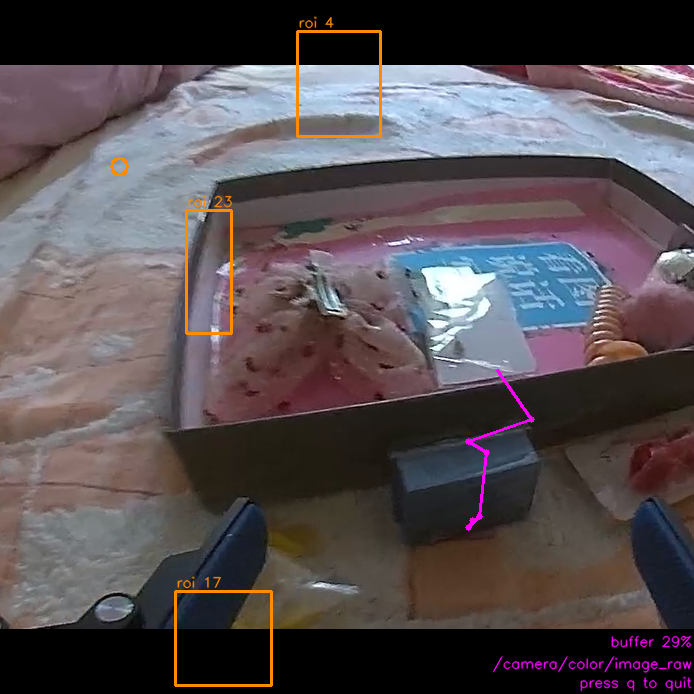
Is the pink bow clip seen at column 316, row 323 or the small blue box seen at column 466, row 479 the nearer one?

The small blue box

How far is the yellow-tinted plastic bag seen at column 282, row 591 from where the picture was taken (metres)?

Approximately 0.13m

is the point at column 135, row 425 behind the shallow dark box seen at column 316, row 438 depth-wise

Yes

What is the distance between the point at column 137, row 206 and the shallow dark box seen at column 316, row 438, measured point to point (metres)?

Approximately 0.33m

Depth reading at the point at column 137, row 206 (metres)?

Approximately 0.40m

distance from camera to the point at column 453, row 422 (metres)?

Approximately 0.15m

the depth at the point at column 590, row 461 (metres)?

Approximately 0.16m

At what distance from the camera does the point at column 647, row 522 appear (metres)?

Approximately 0.09m

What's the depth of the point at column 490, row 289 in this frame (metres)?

Approximately 0.23m

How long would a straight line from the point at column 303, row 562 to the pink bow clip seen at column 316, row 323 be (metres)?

Approximately 0.09m

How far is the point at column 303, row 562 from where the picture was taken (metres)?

Approximately 0.15m

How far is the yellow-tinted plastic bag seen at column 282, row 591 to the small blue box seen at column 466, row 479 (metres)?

Approximately 0.06m

